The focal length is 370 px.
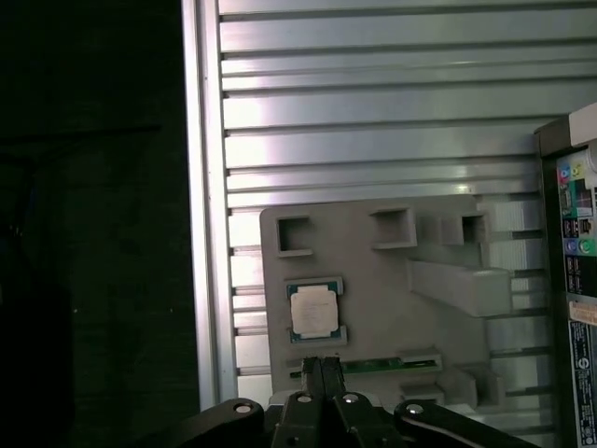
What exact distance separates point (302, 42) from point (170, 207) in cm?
94.3

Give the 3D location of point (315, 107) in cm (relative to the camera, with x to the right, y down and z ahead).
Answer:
(1.9, -12.4, 37.7)

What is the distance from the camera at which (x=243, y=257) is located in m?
0.372

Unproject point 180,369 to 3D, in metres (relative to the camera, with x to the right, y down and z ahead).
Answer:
(-0.382, 0.458, 1.203)

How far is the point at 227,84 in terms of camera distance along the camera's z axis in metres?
0.376

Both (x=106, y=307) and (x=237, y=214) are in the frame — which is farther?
(x=106, y=307)

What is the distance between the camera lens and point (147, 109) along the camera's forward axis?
1217 mm

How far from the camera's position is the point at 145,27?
4.021 ft

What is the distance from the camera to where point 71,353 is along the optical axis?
118.7cm

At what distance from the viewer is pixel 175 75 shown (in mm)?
1224

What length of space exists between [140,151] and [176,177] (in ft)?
0.488

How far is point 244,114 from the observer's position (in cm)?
37.6

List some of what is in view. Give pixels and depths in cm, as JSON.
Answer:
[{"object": "cpu", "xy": [314, 311], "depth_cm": 34.8}, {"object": "fixture", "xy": [391, 280], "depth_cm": 36.6}]

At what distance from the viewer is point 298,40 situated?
378 millimetres

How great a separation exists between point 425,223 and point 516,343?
0.155 metres

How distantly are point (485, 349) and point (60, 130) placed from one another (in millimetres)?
1367

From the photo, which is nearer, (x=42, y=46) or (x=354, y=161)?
(x=354, y=161)

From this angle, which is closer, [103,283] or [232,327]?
[232,327]
